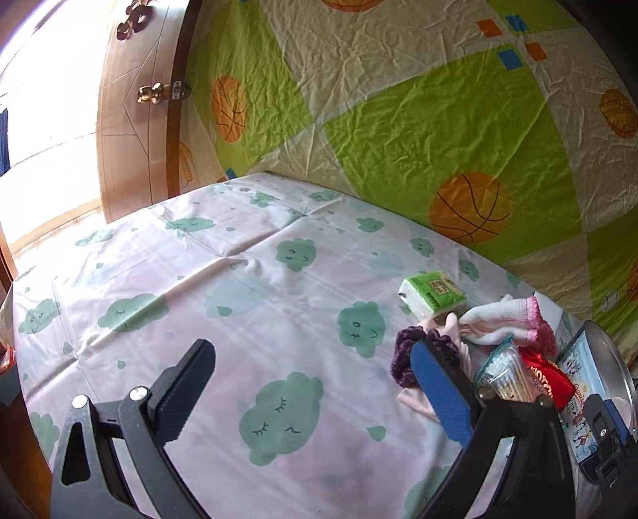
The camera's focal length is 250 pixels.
> Please compute the straight-line distance between the spot at pixel [212, 147] and the spot at pixel [187, 317]. I need it in cm. Answer in a sentence.
The distance separating the spot at pixel [212, 147] and the spot at pixel [187, 317] is roughly 57.6 centimeters.
> Please compute the straight-line distance between the spot at pixel [316, 430] and the spot at pixel [125, 296]. I need it in cm. Answer in a sentence.
The distance separating the spot at pixel [316, 430] and the spot at pixel [125, 296] is roughly 19.9 centimeters.
> Please compute the straight-line distance between the spot at pixel [316, 203] and the spot at pixel [259, 271]. I need it in cm. Answer in a sentence.
The distance separating the spot at pixel [316, 203] and the spot at pixel [259, 271] is roughly 22.6 centimeters.
> How far does the spot at pixel [157, 96] lie from the point of view of this shot? I need it in cm. Answer in a sentence.
The camera is separated from the spot at pixel [157, 96] by 43.9 centimeters.
> What depth would a depth sensor at the camera report for the spot at pixel [212, 147]? I need it in cm. Answer in a sentence.
Along the camera's viewing axis, the spot at pixel [212, 147] is 57.2 centimeters out.
> How far does the camera sit from the spot at pixel [316, 430]? I need it in cm. Answer in a sentence.
Along the camera's viewing axis, the spot at pixel [316, 430] is 13.1 centimeters out.
> If I'm looking through this camera, how far away is the spot at pixel [125, 296]? I need it in cm. Answer in a sentence.
Judging by eye, the spot at pixel [125, 296] is 17.9 centimeters from the camera.
> Tell me the distance from the camera to the spot at pixel [259, 271]. I need it in cm. Answer in a sentence.
The depth at the spot at pixel [259, 271] is 24.6 centimeters.
